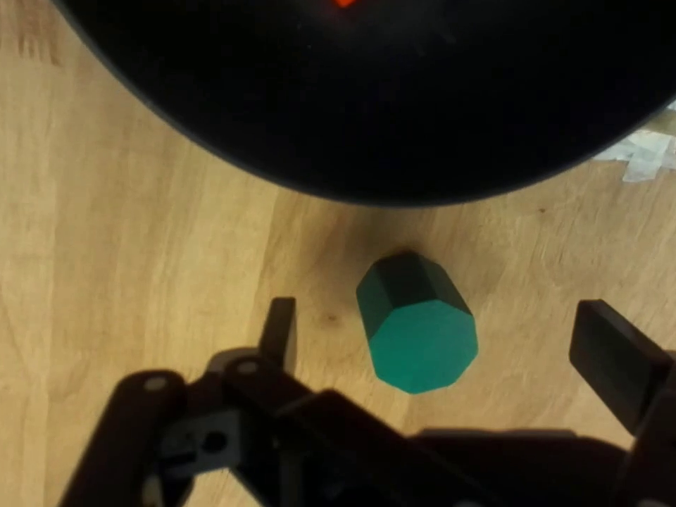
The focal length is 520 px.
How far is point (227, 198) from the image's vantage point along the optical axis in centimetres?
19.0

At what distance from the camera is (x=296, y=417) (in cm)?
9.0

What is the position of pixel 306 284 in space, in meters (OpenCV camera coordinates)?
(-0.013, 0.012, 0.206)

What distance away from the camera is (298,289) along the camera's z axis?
0.678 feet

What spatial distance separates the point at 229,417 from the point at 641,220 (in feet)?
0.58

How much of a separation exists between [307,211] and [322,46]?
59 mm

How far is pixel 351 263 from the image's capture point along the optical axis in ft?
0.67

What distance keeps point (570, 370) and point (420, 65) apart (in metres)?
0.15

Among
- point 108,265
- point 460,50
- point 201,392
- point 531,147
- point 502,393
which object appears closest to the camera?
point 201,392

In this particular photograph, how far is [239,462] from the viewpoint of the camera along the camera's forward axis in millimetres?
115

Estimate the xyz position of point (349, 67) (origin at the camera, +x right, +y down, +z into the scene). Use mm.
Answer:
(4, -60, 165)

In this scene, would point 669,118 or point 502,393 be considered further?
point 502,393

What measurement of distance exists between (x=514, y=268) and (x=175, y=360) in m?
0.14

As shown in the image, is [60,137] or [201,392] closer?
[201,392]

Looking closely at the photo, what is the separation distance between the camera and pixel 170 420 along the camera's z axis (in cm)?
9.8

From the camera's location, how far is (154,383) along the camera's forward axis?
10.5 centimetres

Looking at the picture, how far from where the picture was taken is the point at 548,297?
0.710 feet

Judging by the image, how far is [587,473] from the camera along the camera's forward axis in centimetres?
8.6

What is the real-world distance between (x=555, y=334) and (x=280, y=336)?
144mm

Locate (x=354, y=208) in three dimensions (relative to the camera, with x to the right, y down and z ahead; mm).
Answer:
(6, -17, 195)

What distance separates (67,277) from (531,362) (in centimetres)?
19.7

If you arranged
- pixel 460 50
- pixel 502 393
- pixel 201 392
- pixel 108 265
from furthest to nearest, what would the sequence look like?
pixel 502 393 > pixel 108 265 > pixel 460 50 > pixel 201 392

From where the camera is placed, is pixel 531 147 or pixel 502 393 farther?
pixel 502 393
